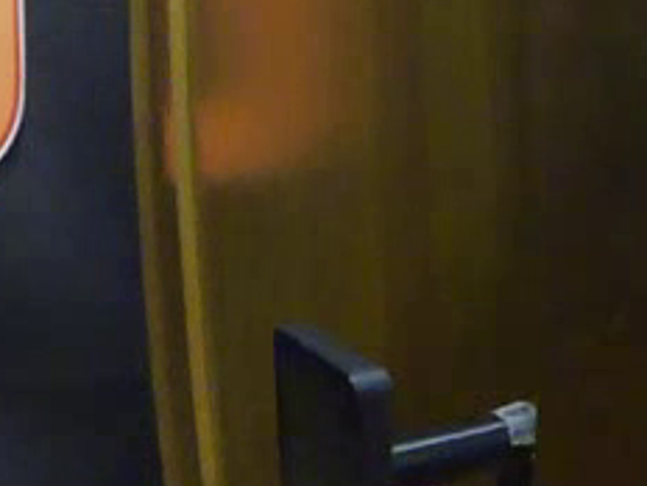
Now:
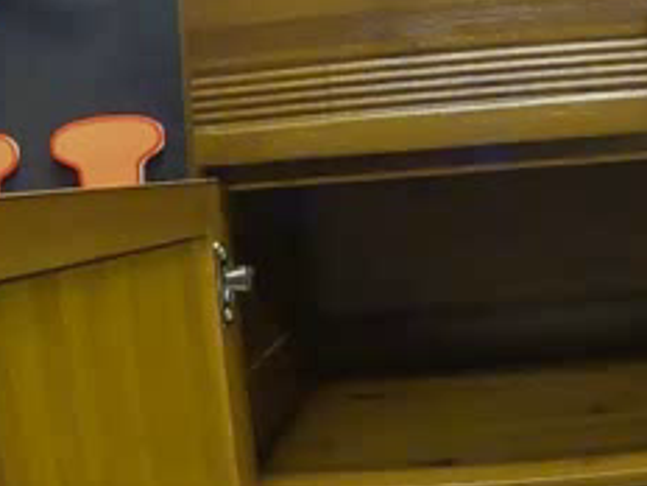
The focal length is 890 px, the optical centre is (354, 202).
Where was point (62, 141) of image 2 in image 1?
out of view
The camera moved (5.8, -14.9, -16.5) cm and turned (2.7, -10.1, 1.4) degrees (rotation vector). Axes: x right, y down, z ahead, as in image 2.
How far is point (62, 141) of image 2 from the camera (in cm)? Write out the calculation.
Match in image 1: out of view, so can't triangulate
Depth ≈ 89.0 cm
